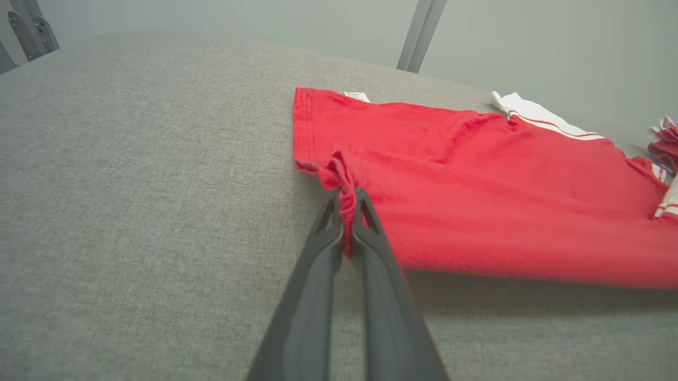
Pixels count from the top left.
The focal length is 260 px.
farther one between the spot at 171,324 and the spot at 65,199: The spot at 65,199
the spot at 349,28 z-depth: 646 millimetres
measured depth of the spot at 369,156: 198 millimetres
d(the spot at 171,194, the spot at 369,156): 134 millimetres
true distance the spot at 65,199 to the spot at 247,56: 237 millimetres
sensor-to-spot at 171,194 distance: 156 millimetres
